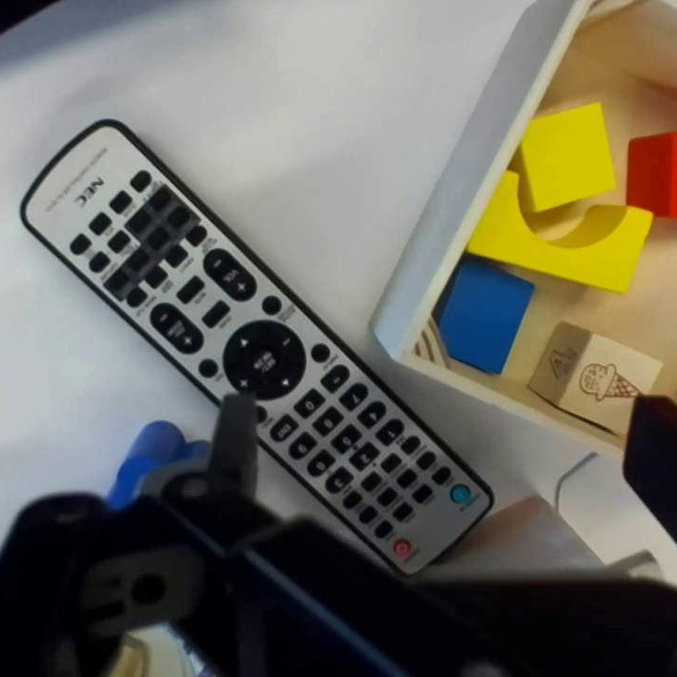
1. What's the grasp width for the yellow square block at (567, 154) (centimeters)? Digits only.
3.2
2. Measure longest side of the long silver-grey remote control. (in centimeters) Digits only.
19.9
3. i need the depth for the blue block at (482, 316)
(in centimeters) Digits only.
25.6
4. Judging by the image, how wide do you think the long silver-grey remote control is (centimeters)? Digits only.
4.7
